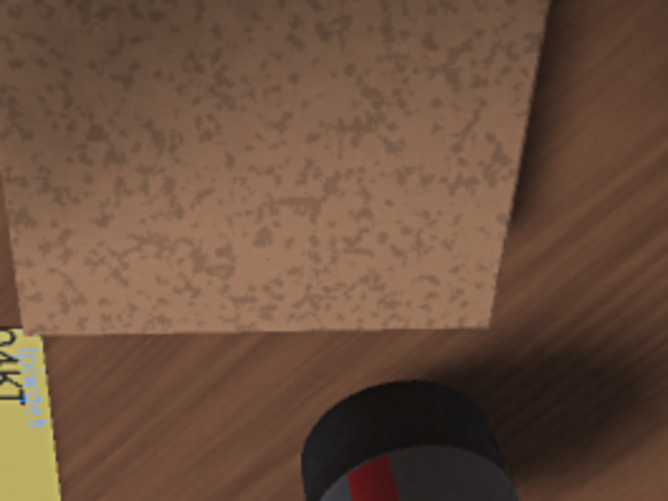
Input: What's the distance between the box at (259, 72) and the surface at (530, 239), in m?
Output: 0.078 meters
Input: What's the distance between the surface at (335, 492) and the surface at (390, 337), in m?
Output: 0.035 meters
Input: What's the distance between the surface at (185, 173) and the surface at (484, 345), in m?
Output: 0.088 meters
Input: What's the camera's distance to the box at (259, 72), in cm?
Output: 16.1 centimeters
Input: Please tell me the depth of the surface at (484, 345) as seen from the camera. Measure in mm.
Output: 227 millimeters
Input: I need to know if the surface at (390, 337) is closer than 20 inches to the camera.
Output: yep
